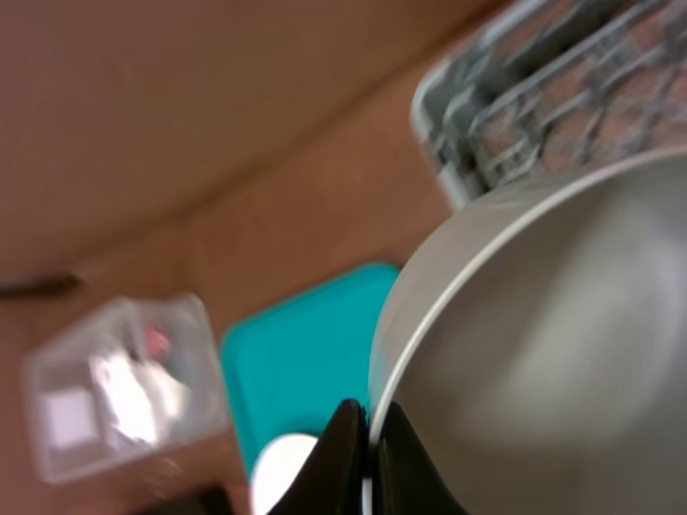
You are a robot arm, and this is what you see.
(1) From the camera, how far is the bowl located at x=601, y=315? Tell me briefly.
Solution: Close to 0.131 m.
(2) Need to know the nearer one: point x=571, y=428 or point x=231, y=339. Tell me briefly.
Solution: Point x=571, y=428.
(3) From this vantage point, how far off is point x=142, y=348? Tell me briefly.
Solution: Depth: 0.640 m.
(4) Distance of point x=362, y=92 from the lens? Tell me briefly.
Solution: That's 0.498 m.
(5) Quick one: depth of point x=196, y=293? Tell me briefly.
Solution: I'd estimate 0.665 m.
(6) How far into the scene is point x=265, y=116, counting from the camera? Tell me briefly.
Solution: About 0.495 m.
(7) Camera distance of point x=265, y=401? Tell me briefly.
Solution: Close to 0.579 m.
(8) Checking: how far is the bowl located at x=601, y=315 from point x=362, y=92? Tell me briefly.
Solution: roughly 0.419 m
